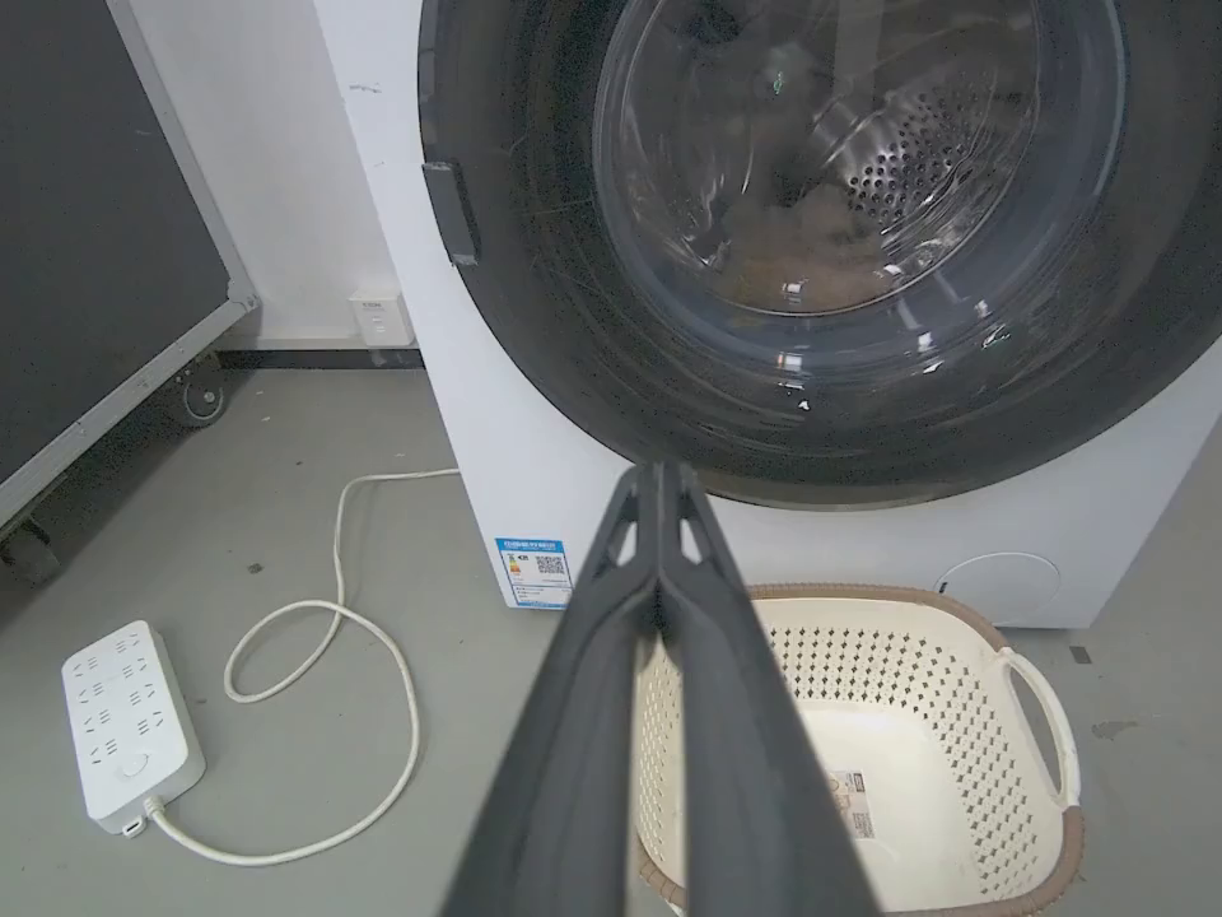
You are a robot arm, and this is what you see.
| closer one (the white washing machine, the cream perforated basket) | The white washing machine |
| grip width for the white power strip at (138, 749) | 11.1 cm |
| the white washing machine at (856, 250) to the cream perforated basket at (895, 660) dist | 36.5 cm |
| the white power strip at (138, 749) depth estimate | 58.5 cm |
